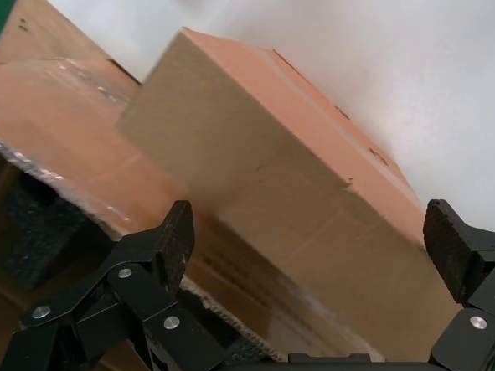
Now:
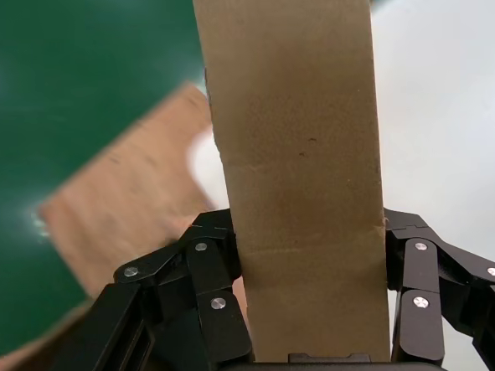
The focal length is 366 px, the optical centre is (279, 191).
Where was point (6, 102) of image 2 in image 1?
out of view
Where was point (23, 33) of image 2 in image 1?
out of view
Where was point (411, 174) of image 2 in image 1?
out of view
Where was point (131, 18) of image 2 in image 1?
out of view
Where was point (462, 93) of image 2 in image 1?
out of view
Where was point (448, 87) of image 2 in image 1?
out of view
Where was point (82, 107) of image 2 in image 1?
out of view
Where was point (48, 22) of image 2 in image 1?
out of view
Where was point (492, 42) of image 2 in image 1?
out of view
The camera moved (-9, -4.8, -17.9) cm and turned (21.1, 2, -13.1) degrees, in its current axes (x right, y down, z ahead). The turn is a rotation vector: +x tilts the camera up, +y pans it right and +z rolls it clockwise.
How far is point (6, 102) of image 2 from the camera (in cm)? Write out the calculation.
Match in image 1: out of view, so can't triangulate
Estimated depth: about 57.1 cm
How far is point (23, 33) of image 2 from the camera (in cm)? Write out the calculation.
Match in image 1: out of view, so can't triangulate
Estimated depth: about 56.5 cm
